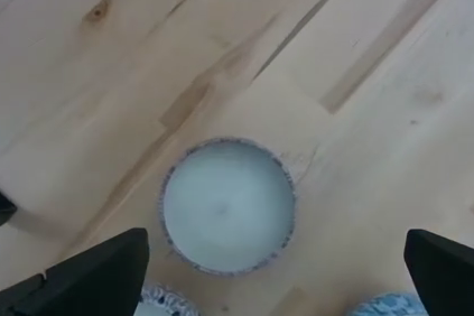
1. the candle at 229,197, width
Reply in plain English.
The candle at 229,197: about 5.9 cm.
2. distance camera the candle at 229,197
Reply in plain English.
It's roughly 16.1 cm from the lens.
